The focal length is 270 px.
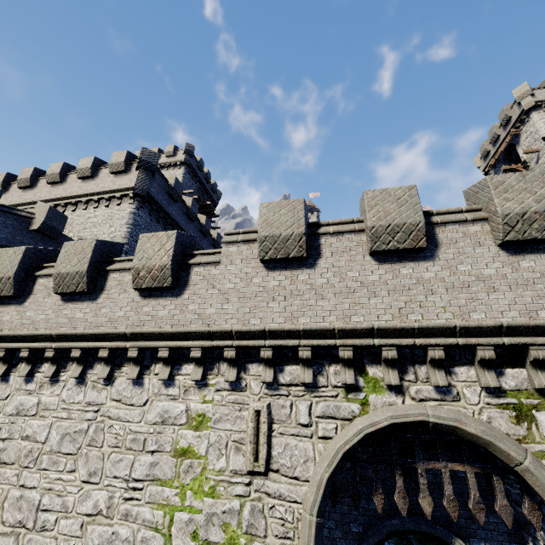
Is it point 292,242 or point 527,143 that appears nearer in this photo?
point 292,242

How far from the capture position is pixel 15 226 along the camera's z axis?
16.8 m

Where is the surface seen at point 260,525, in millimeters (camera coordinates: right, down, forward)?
(-270, 5549, 5969)

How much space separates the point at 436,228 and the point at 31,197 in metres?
28.6

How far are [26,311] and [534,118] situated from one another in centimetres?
4557

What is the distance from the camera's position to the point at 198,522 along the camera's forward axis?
6.26m

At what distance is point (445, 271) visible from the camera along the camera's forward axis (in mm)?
6754

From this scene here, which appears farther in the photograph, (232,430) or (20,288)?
(20,288)

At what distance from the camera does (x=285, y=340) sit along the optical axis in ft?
23.2

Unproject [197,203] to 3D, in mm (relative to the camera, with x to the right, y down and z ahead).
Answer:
(-10767, -10028, 39375)

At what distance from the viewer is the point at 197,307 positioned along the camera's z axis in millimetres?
7887

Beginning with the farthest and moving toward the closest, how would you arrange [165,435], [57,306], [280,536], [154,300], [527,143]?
[527,143] → [57,306] → [154,300] → [165,435] → [280,536]

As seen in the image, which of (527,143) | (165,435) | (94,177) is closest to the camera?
(165,435)

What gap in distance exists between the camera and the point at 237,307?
759 cm

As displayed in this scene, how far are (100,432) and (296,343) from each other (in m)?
6.04

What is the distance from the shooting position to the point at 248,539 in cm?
592

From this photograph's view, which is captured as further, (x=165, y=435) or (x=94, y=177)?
(x=94, y=177)

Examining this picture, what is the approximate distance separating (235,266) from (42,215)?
16.6 m

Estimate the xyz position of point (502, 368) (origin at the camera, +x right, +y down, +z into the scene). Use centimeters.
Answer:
(519, 216, 614)

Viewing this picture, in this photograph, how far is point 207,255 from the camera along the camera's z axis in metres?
8.64

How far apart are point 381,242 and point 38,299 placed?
36.8ft

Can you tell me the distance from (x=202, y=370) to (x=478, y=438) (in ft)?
21.3

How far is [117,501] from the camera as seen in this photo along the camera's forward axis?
22.3 feet
